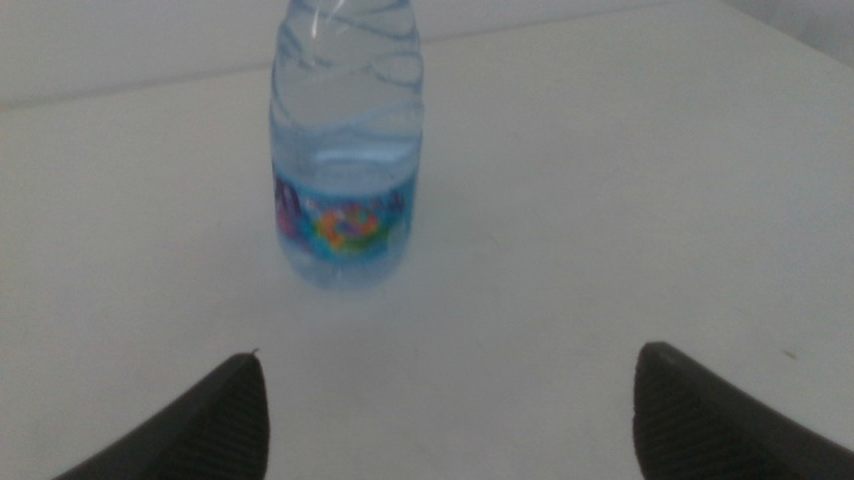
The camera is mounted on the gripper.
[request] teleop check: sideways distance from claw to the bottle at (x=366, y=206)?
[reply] left 2.9 centimetres
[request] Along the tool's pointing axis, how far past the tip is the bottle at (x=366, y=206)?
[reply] ~14.5 centimetres
